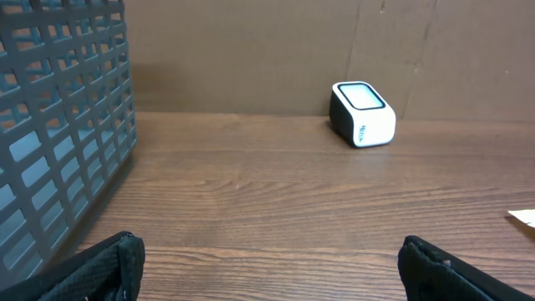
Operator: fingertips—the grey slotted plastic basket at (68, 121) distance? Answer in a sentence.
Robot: Measured at the fingertips, my distance to the grey slotted plastic basket is 23.3 cm.
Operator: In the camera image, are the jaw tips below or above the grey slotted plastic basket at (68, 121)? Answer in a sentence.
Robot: In the camera image, the jaw tips are below the grey slotted plastic basket at (68, 121).
